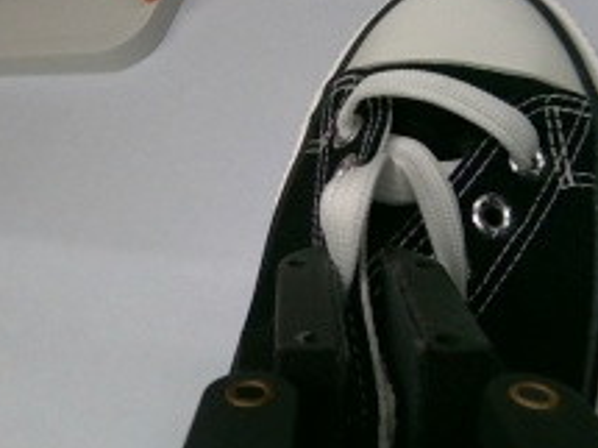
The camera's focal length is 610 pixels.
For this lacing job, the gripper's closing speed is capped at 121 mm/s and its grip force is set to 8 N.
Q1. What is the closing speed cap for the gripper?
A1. 121 mm/s

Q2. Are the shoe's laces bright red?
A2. No, the laces on the shoe are white.

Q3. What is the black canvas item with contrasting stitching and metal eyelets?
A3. A sneaker

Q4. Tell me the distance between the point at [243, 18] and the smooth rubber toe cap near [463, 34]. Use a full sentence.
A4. A straight line from the point at [243, 18] to the smooth rubber toe cap near [463, 34] would be 6 inches long.

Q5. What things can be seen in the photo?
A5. A black shoe with white laces, black gripper fingers, and the edge of a pale tray-like object on a light surface.

